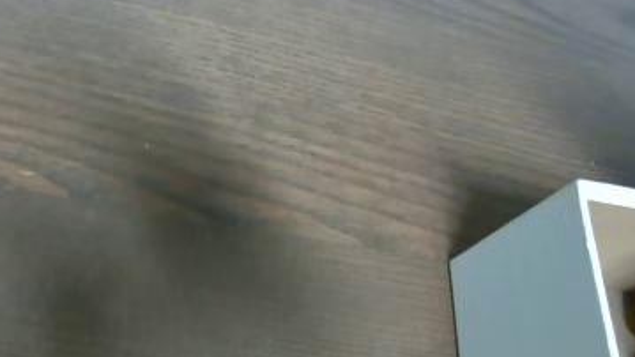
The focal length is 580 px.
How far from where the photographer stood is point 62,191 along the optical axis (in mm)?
282

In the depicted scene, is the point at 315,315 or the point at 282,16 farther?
the point at 282,16

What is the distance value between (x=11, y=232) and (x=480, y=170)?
0.927 ft

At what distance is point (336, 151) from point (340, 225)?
0.050 m

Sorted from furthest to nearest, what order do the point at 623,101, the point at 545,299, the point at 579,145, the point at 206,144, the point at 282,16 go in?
the point at 623,101 > the point at 579,145 > the point at 282,16 > the point at 206,144 > the point at 545,299

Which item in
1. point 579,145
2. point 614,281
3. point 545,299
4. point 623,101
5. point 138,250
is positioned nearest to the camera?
point 545,299

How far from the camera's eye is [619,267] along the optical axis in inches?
12.95

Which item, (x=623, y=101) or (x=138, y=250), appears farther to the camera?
(x=623, y=101)

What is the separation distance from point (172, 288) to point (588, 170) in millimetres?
296

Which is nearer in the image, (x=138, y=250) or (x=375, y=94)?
(x=138, y=250)

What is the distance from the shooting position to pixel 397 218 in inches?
13.66

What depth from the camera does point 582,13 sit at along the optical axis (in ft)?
1.663

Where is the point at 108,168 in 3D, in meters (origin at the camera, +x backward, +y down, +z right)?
(-0.297, -0.005, -0.112)

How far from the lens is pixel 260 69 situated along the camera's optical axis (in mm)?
365

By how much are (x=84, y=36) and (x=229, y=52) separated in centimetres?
8.9

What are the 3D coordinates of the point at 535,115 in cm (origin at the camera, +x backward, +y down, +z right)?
(-42.9, -4.3, 14.9)

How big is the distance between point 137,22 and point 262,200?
14.0 cm

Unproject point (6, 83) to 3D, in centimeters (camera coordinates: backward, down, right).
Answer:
(-30.0, -5.3, -17.2)

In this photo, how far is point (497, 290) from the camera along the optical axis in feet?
0.956

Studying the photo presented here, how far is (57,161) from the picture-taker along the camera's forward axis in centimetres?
28.9

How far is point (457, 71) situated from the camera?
0.424m

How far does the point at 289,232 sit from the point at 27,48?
0.184 metres

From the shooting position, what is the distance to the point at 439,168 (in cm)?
37.6
